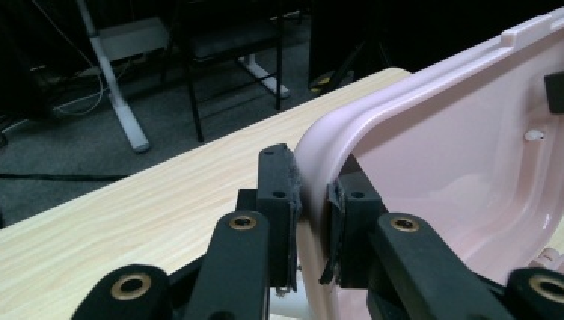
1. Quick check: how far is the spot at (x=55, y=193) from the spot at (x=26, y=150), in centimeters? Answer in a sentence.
The distance from the spot at (x=55, y=193) to the spot at (x=26, y=150) is 35.6 centimeters.
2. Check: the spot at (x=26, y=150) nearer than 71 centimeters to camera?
No
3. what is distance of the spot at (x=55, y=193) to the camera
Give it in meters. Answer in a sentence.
The distance from the camera to the spot at (x=55, y=193) is 1.247 meters.
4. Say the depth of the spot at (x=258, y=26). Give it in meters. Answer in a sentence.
The distance between the lens and the spot at (x=258, y=26) is 1.325 meters.
